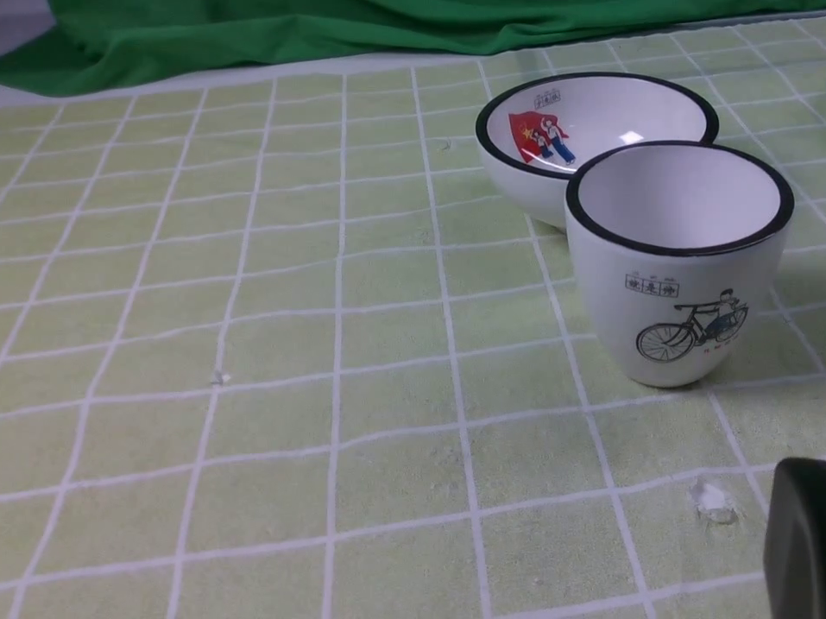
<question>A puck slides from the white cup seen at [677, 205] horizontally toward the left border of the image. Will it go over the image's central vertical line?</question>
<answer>Yes.</answer>
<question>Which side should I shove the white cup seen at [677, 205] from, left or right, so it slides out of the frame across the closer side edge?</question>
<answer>Left.</answer>
